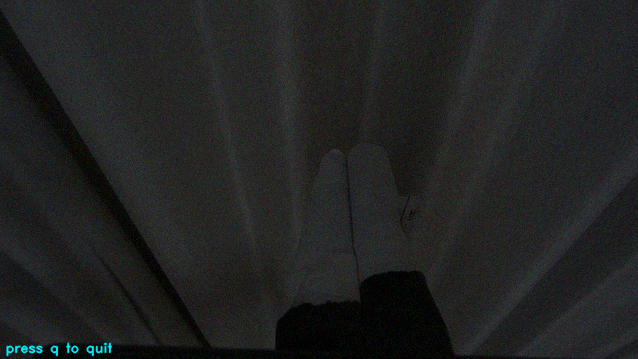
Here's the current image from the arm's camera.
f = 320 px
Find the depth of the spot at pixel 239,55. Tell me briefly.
Around 11.0 cm.
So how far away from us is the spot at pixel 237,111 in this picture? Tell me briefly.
Roughly 12.1 cm from the viewpoint.
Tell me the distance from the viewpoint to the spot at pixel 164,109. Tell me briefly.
11.9 cm.
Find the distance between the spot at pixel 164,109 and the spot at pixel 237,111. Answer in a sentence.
They're about 2.7 cm apart.
